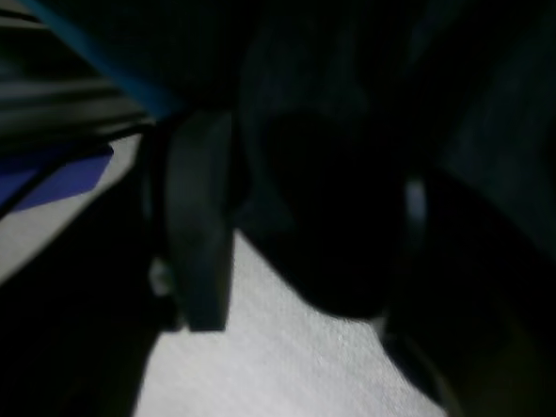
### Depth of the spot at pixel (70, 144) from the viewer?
Close to 391 mm.

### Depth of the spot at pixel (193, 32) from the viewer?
Close to 168 mm.

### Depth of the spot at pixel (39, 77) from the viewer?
Close to 335 mm.

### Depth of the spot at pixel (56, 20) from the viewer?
Close to 177 mm.

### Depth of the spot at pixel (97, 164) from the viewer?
Close to 416 mm.

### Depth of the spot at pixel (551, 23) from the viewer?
Close to 133 mm.

